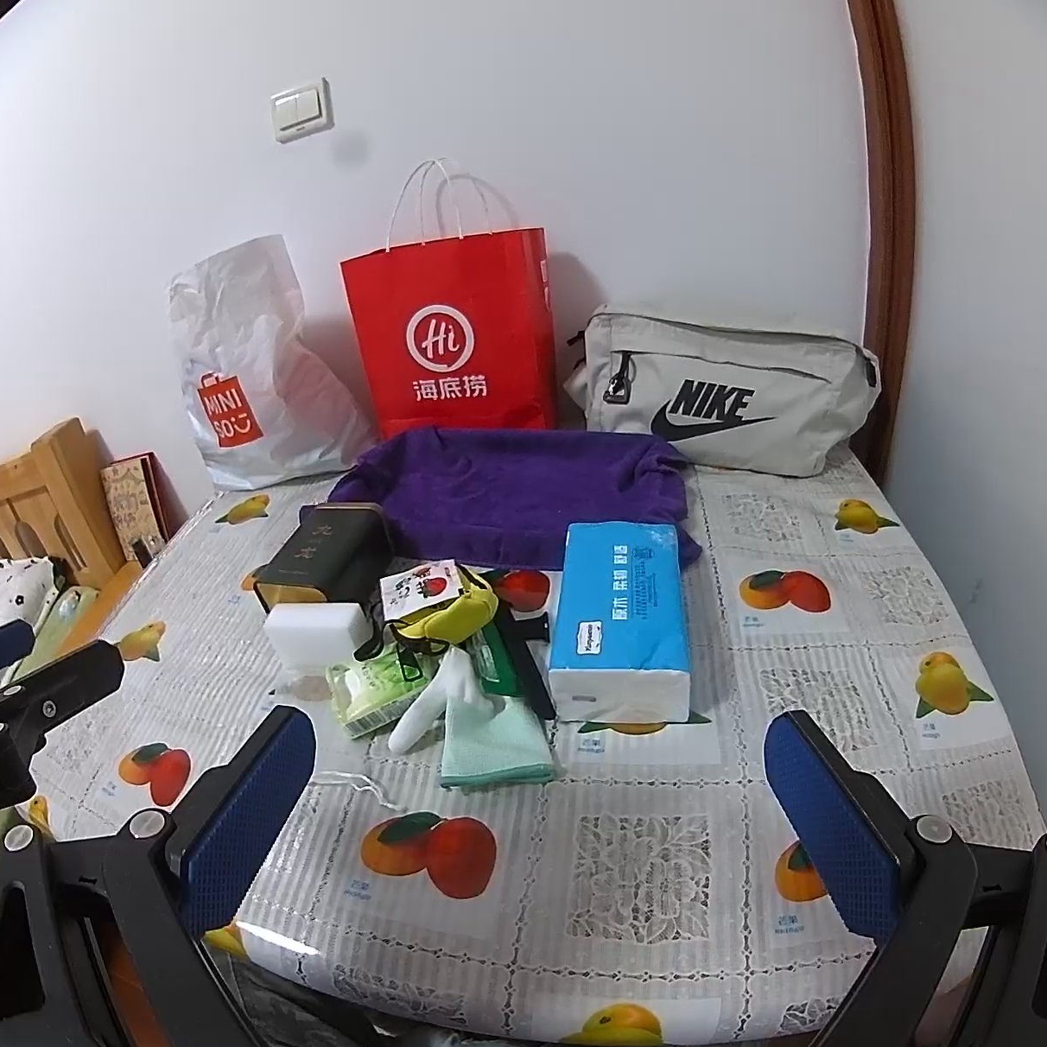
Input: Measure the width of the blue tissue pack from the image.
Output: 85 mm, roughly.
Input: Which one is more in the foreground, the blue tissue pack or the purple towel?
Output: The nearer one is the blue tissue pack.
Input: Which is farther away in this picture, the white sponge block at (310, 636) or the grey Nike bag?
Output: The more distant is the grey Nike bag.
